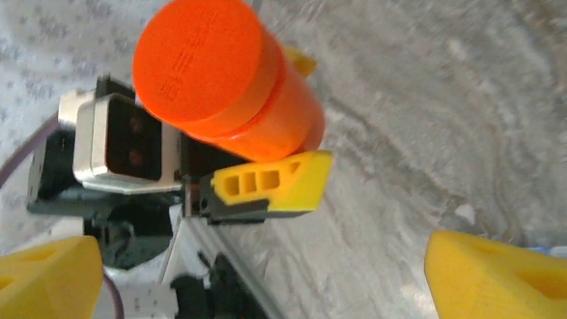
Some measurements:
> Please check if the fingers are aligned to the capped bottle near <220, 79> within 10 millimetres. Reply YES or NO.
NO.
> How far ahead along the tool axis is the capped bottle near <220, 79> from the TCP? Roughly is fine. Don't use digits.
Forty-six millimetres.
